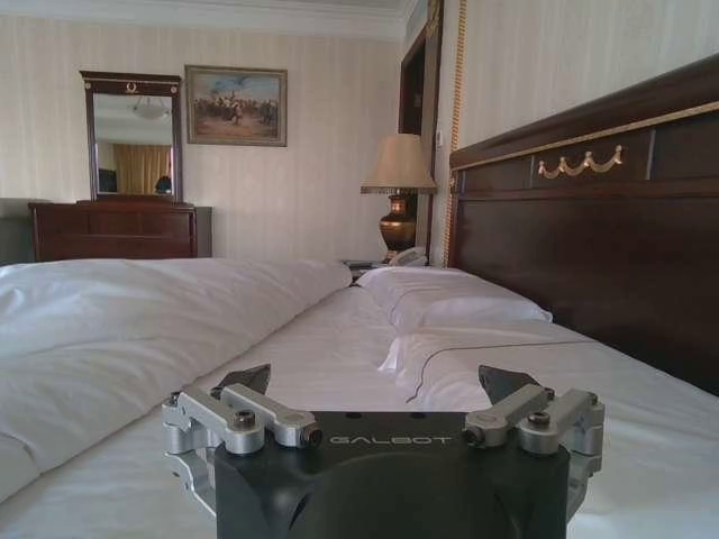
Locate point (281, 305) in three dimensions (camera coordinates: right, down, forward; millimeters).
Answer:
(-196, 89, 1185)

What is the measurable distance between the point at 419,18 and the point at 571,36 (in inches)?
85.32

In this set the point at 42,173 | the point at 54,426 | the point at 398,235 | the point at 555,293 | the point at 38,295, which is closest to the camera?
the point at 54,426

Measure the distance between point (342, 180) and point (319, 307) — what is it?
90.91 inches

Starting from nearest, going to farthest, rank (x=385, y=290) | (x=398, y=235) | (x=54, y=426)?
1. (x=54, y=426)
2. (x=385, y=290)
3. (x=398, y=235)

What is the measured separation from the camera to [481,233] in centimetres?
171.3

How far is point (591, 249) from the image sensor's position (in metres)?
1.027

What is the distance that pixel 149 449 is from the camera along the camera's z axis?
2.055 feet

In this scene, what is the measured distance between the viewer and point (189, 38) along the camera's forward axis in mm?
3399

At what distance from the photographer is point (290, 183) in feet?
11.931

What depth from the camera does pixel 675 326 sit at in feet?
2.585

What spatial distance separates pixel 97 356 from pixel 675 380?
0.856 m

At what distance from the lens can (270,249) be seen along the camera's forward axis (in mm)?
3701

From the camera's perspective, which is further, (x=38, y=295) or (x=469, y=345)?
(x=469, y=345)

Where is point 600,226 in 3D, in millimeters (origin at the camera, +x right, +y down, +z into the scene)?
(559, -106, 994)

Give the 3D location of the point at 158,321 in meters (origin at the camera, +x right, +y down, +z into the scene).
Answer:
(-0.343, 0.086, 0.771)

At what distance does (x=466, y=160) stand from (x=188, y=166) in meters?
2.527

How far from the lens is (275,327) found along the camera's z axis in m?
1.183

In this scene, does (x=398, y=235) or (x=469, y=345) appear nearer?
(x=469, y=345)

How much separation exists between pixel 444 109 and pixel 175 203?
6.945 ft

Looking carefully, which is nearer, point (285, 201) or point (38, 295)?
point (38, 295)

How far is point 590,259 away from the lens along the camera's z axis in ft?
3.387

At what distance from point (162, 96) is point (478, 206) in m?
2.816
